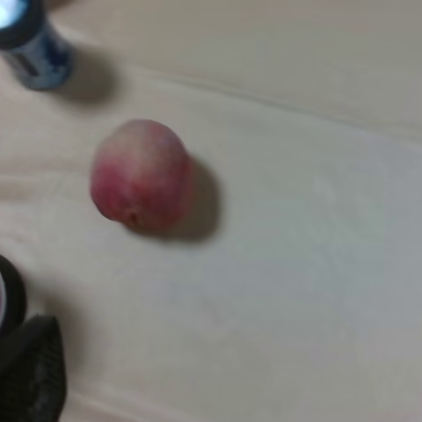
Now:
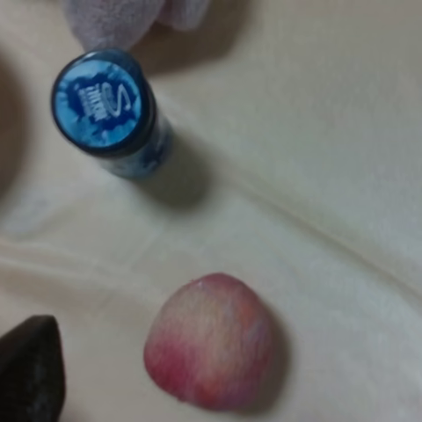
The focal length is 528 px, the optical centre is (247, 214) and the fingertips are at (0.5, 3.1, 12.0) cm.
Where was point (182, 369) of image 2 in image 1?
[116, 176]
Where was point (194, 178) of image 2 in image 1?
[101, 78]
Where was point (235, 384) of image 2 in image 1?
[161, 178]
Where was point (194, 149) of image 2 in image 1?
[95, 57]
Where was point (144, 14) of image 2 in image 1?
out of view
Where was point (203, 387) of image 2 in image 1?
[135, 183]
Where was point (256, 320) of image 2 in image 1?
[165, 133]
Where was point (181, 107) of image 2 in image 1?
[78, 31]
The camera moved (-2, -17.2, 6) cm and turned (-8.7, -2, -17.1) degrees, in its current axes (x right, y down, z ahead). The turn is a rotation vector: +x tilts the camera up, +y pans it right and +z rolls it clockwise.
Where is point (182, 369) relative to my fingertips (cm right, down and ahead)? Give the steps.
In image 1: (116, 176)
Lens distortion: small
With the camera's turn undone = (116, 176) rotated by (8.7, 2, 17.1) degrees = (161, 60)
Parallax in y = 60 − 369 = -309 px
Pixels from centre = 60 − 214 = -154 px
Depth = (focal length × move down − pixels from centre × move ahead) / parallax = (528 × (-17.2) − (-154) × 6) / (-309) = (-9081.6 − (-924)) / (-309) = -8157.6 / (-309) = 26.4 cm
Right of the camera = (x − centre x) × depth / focal length = (182 − 247) × 26.4 / 528 = -3.2 cm
Down from the camera = (y − centre y) × depth / focal length = (369 − 214) × 26.4 / 528 = 7.8 cm
Offset = (right, down, depth) − fingertips = (-3.2, 7.8, 26.4) − (0.5, 3.1, 12.0) = (-3.7, 4.7, 14.4) cm
If I closed now, would that point be between the fingertips? no
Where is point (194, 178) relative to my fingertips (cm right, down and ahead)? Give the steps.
In image 1: (101, 78)
Lens distortion: small
With the camera's turn undone = (101, 78) rotated by (8.7, 2, 17.1) degrees = (173, -46)
Parallax in y = -46 − 178 = -224 px
Pixels from centre = -46 − 214 = -260 px
Depth = (focal length × move down − pixels from centre × move ahead) / parallax = (528 × (-17.2) − (-260) × 6) / (-224) = (-9081.6 − (-1560)) / (-224) = -7521.6 / (-224) = 33.6 cm
Right of the camera = (x − centre x) × depth / focal length = (194 − 247) × 33.6 / 528 = -3.4 cm
Down from the camera = (y − centre y) × depth / focal length = (178 − 214) × 33.6 / 528 = -2.3 cm
Offset = (right, down, depth) − fingertips = (-3.4, -2.3, 33.6) − (0.5, 3.1, 12.0) = (-3.9, -5.4, 21.6) cm
If I closed now, would that point be between the fingertips? no
